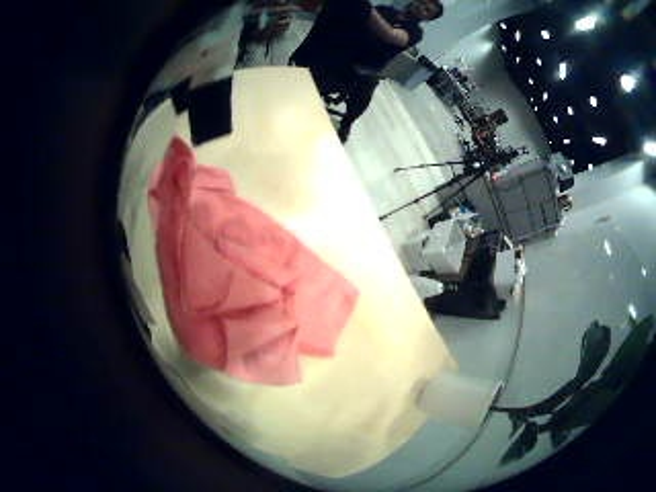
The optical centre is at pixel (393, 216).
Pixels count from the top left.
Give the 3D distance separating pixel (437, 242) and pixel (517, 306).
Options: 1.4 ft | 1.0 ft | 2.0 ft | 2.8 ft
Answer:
2.8 ft
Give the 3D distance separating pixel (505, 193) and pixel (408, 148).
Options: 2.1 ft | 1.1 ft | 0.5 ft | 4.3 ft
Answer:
4.3 ft
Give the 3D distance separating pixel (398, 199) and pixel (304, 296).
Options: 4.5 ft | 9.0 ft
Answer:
4.5 ft
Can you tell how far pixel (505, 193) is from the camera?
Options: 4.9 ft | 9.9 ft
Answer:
4.9 ft
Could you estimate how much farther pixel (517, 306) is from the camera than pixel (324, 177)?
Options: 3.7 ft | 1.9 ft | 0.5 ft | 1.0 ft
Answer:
1.9 ft
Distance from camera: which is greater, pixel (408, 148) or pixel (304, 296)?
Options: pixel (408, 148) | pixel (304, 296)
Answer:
pixel (408, 148)
